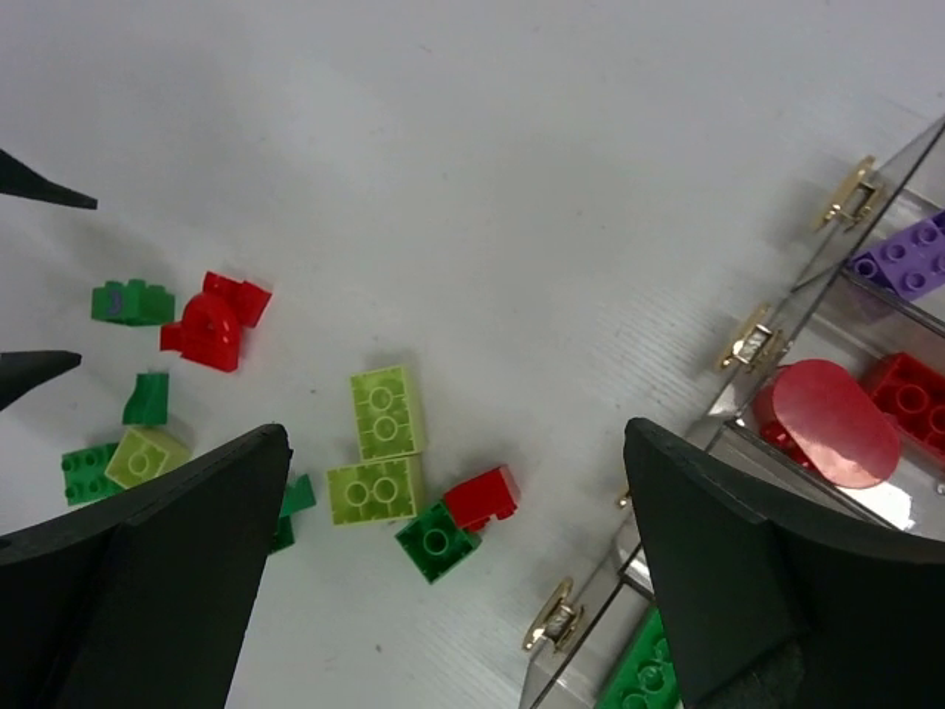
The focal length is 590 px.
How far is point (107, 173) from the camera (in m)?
0.38
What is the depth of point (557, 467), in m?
0.31
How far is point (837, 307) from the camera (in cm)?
29.0
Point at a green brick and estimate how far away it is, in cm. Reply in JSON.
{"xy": [389, 414], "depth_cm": 31.4}
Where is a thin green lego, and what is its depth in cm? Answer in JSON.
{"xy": [431, 539], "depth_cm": 30.3}
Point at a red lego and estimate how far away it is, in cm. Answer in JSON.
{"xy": [483, 498], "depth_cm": 28.8}
